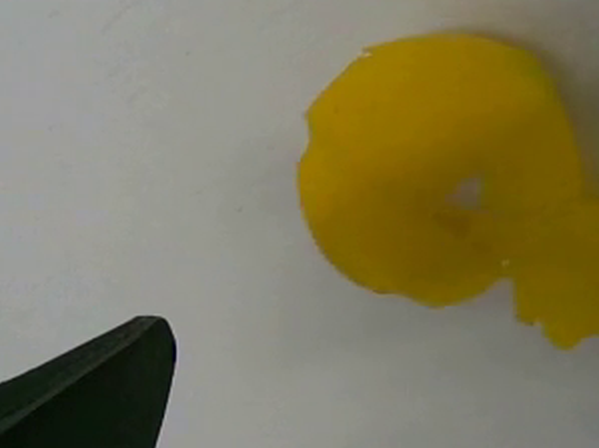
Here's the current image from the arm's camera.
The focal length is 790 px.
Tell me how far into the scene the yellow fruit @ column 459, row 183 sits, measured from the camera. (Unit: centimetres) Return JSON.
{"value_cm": 17.7}

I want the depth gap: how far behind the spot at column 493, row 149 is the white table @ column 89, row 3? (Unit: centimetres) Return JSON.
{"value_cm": 6.9}

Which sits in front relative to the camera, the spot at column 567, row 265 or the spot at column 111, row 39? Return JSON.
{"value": "spot at column 567, row 265"}

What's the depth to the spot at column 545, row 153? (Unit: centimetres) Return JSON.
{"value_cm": 18.0}

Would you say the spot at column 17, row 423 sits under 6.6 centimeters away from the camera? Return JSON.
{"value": false}

